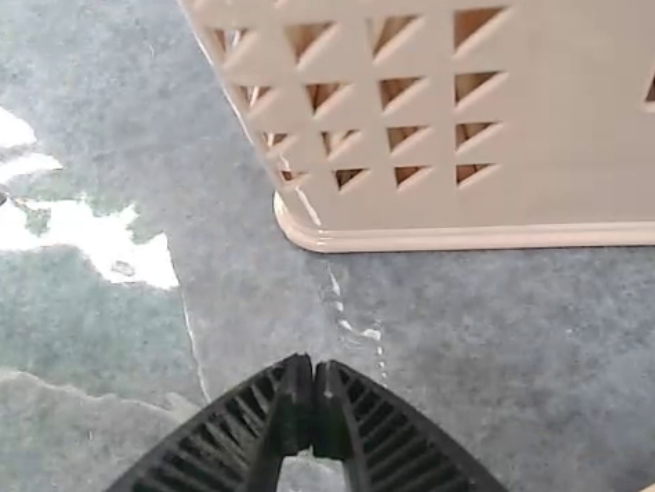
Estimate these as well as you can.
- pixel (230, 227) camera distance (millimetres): 205
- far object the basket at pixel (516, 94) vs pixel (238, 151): pixel (238, 151)
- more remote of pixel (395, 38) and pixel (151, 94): pixel (151, 94)
